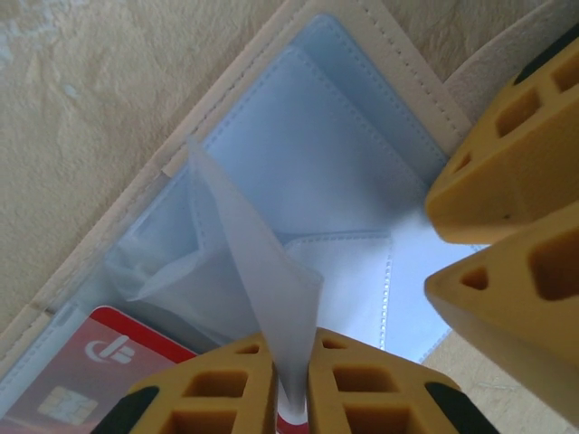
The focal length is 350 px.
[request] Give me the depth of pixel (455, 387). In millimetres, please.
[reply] Approximately 63 millimetres.
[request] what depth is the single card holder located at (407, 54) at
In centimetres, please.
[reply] It's about 9 centimetres away.
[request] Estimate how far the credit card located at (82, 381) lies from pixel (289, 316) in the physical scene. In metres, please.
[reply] I'd say 0.06 metres.
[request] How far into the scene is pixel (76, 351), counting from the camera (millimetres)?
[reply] I'd say 90 millimetres.
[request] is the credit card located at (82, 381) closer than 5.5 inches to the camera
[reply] Yep.
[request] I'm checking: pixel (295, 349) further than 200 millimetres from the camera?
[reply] Nope.
